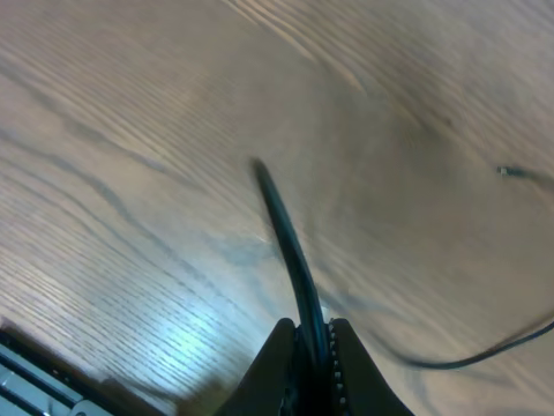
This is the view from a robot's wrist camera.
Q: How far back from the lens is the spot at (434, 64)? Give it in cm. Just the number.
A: 40.2
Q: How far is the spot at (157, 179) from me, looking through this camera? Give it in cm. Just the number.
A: 38.8
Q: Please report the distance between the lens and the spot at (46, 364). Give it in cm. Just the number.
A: 36.1
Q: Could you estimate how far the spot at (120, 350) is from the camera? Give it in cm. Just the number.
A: 36.3
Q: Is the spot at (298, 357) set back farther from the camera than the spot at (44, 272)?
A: no
